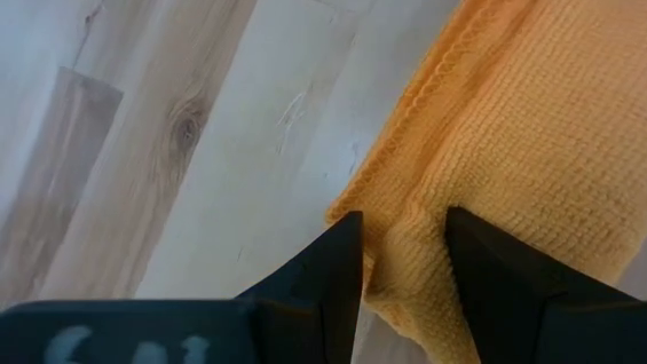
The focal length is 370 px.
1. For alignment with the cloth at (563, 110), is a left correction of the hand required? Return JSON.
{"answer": false}
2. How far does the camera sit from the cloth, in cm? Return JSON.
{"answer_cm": 9.6}
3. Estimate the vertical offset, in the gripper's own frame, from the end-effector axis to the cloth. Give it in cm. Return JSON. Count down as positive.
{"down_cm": -3.5}
